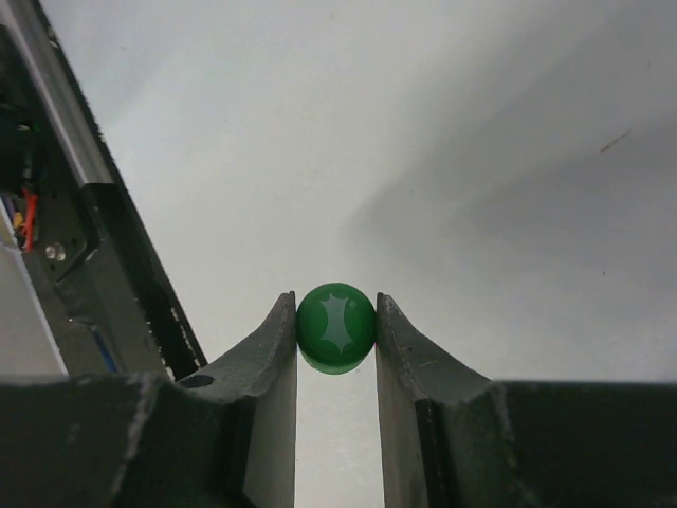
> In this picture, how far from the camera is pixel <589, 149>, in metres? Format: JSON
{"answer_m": 0.145}
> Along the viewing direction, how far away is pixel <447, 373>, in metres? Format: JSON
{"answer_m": 0.079}
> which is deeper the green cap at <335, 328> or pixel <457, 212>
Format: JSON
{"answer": "pixel <457, 212>"}
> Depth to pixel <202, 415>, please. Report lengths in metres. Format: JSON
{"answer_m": 0.044}
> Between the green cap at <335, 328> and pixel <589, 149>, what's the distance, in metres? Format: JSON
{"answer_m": 0.109}
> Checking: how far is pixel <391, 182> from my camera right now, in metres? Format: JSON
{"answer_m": 0.183}
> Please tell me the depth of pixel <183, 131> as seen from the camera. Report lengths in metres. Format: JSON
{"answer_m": 0.244}
